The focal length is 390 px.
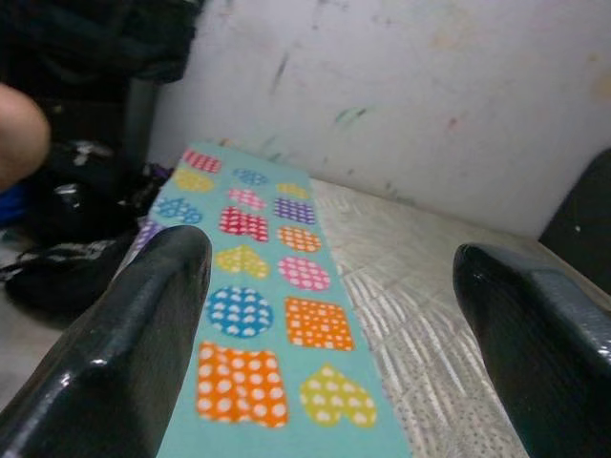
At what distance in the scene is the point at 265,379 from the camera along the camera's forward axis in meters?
0.60

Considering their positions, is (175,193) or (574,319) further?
(175,193)

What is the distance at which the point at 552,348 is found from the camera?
0.06m

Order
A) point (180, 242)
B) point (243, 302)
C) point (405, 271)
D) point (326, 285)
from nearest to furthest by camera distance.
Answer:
point (180, 242) < point (243, 302) < point (326, 285) < point (405, 271)

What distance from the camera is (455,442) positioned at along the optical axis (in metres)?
0.62

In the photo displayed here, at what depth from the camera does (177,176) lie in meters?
1.09

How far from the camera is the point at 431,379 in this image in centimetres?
73.2

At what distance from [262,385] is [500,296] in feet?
1.84

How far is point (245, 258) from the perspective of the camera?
875 mm

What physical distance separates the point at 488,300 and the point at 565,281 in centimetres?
1.6

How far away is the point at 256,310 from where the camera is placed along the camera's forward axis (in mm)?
733

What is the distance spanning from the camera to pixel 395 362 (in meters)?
0.74

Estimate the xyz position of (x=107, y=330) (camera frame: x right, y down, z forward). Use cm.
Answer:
(-3.1, 1.6, 6.0)

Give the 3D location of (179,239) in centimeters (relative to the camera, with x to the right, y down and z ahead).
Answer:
(-2.9, 0.2, 8.8)

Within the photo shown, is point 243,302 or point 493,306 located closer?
point 493,306

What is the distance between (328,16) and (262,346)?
1153 millimetres

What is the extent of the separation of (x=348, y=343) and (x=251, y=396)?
0.24 metres

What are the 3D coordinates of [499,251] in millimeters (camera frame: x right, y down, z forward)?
(44, 5, 90)

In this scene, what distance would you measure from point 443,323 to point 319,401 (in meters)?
0.44

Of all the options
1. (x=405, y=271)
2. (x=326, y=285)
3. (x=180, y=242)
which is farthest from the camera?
(x=405, y=271)

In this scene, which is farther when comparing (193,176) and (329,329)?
(193,176)

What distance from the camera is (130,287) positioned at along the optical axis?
6.9 centimetres

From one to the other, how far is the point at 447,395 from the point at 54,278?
37.77 inches
